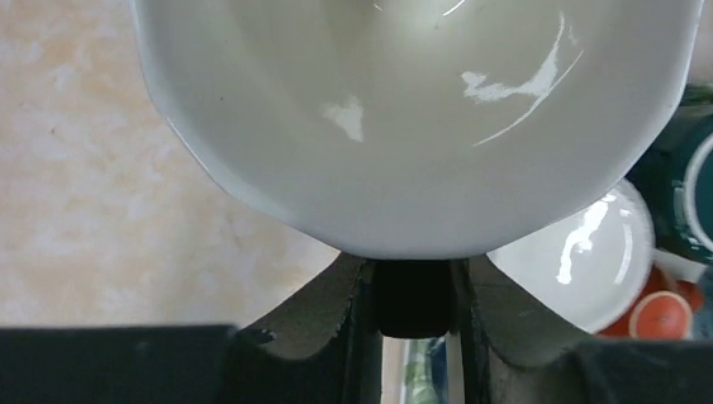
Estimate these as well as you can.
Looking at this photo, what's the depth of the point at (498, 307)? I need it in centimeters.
9 centimeters.
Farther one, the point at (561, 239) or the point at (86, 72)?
The point at (86, 72).
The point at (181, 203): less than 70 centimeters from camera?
Yep.
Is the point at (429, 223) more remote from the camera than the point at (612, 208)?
Nope.
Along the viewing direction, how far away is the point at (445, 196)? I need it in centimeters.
10 centimeters.
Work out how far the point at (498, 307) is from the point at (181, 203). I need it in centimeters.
26 centimeters.
